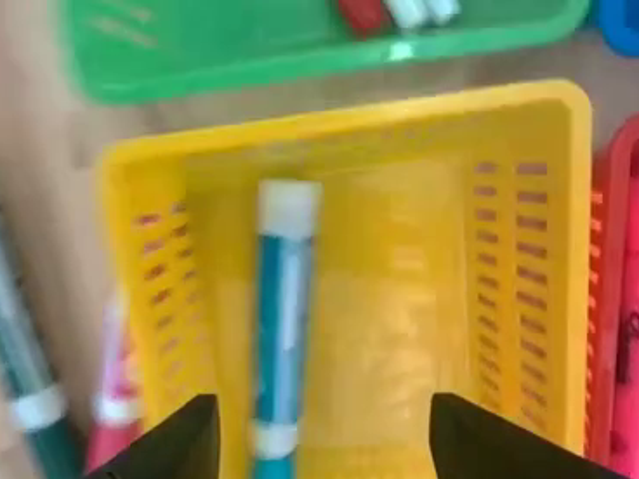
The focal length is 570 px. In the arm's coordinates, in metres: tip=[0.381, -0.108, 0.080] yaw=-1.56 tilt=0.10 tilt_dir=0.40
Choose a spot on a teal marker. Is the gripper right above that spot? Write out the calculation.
Teal marker: at (282, 339)
Spot straight below the gripper: (312, 309)
Offset right in the picture ≈ -0.009 m
Offset up in the picture ≈ -0.009 m
Picture right, in the arm's axes = (cos(yaw), sin(yaw)) = (cos(-1.56), sin(-1.56)) = (0.011, -1.000)
Picture up, in the arm's axes = (-sin(yaw), cos(yaw)) = (1.000, 0.011)
Move = offset right × picture right + offset up × picture up = -0.009 × (0.011, -1.000) + (-0.009) × (1.000, 0.011) = (-0.009, 0.009) m
New position = tip + move = (0.381, -0.108) + (-0.009, 0.009) = (0.372, -0.099) m
Length of the move = √((-0.009)² + 0.009²) = 0.013 m
Lined up (within 0.02 m)? 0.013 < 0.02, so yes
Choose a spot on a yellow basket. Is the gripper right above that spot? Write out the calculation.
Yellow basket: at (530, 261)
Spot straight below the gripper: (312, 309)
Offset right in the picture ≈ 0.058 m
Offset up in the picture ≈ 0.020 m
Picture right, in the arm's axes = (cos(yaw), sin(yaw)) = (cos(-1.56), sin(-1.56)) = (0.011, -1.000)
Picture up, in the arm's axes = (-sin(yaw), cos(yaw)) = (1.000, 0.011)
Move = offset right × picture right + offset up × picture up = 0.058 × (0.011, -1.000) + 0.020 × (1.000, 0.011) = (0.021, -0.058) m
New position = tip + move = (0.381, -0.108) + (0.021, -0.058) = (0.402, -0.166) m
Length of the move = √(0.021² + (-0.058)²) = 0.062 m
Lined up (within 0.02 m)? 0.062 ≥ 0.02, so no
